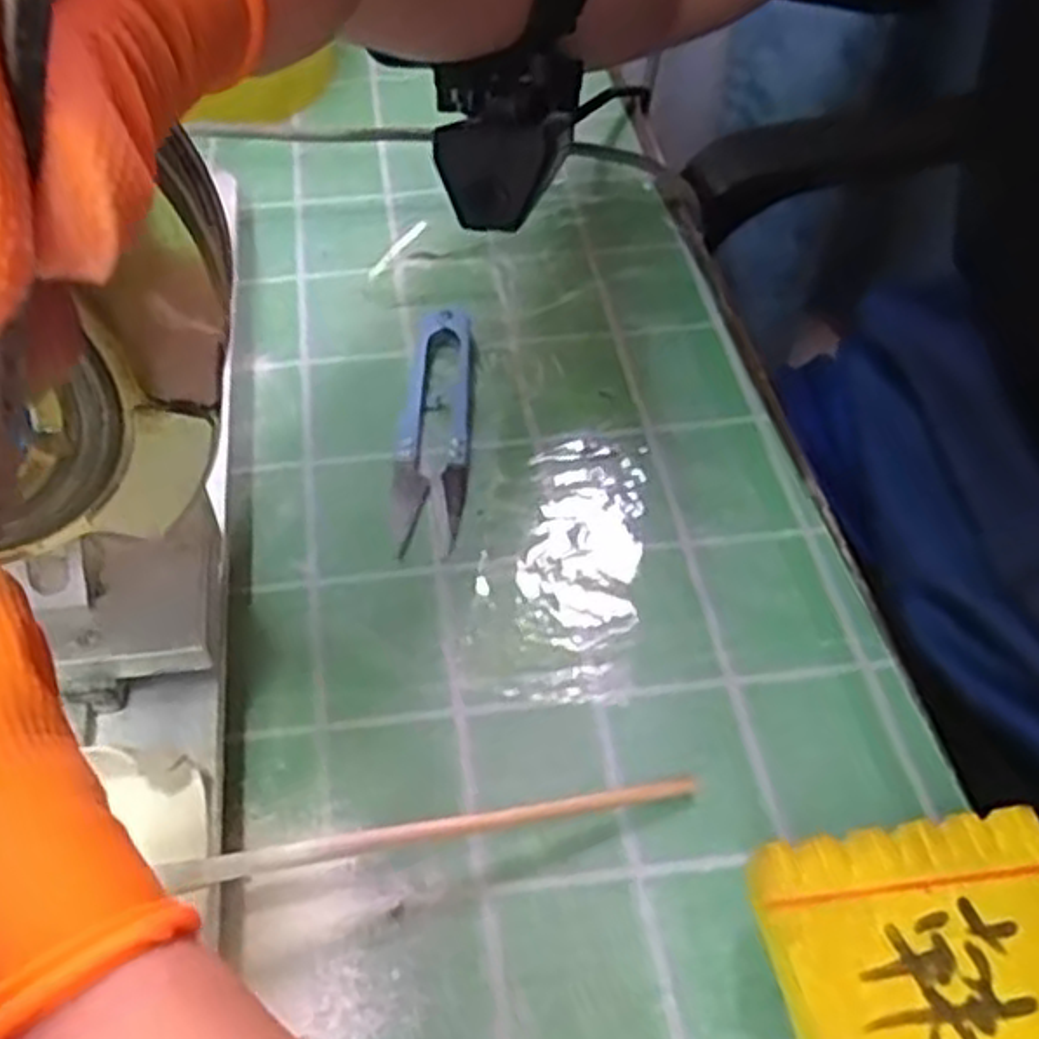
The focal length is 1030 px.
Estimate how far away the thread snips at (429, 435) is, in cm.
35.3
